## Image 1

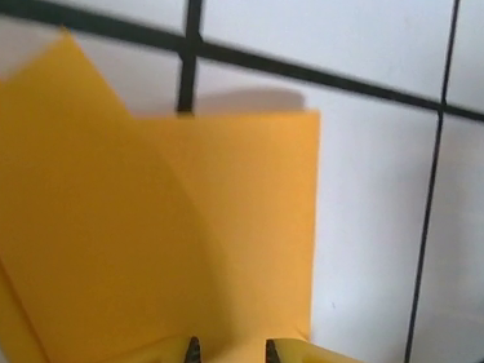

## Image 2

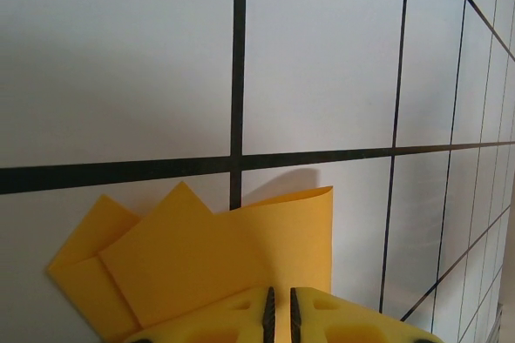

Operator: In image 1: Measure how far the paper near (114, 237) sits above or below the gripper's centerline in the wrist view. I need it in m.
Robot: up: 0.027
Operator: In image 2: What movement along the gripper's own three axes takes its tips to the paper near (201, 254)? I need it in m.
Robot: left: 0.018, up: 0.023 and back: 0.008
